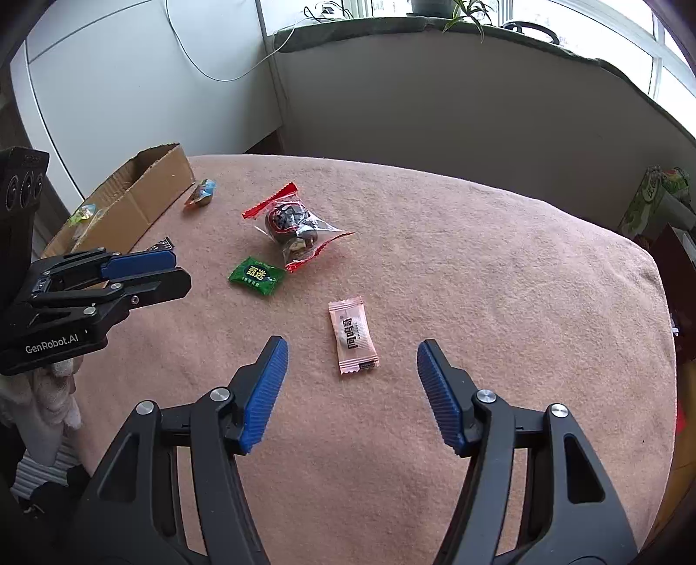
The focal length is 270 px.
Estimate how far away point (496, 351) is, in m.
0.142
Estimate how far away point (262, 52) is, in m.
0.544
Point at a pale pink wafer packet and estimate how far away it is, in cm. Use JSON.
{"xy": [356, 350], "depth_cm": 15.1}
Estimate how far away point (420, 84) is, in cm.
50.3
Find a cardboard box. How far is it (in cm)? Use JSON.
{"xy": [134, 197], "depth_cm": 22.9}
